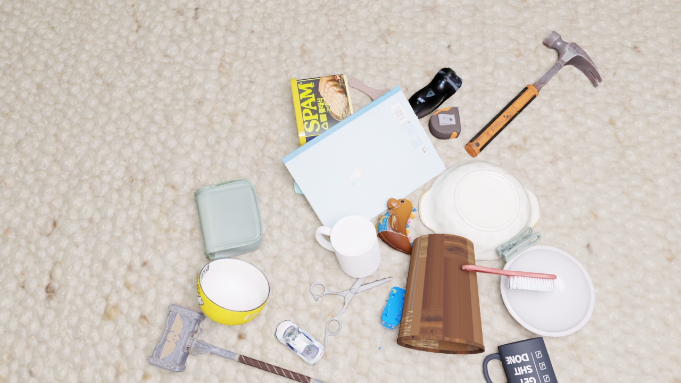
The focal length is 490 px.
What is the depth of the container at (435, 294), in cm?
78.2
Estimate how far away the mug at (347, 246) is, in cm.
82.0
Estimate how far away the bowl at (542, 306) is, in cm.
81.3
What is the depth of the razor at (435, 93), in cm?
92.5
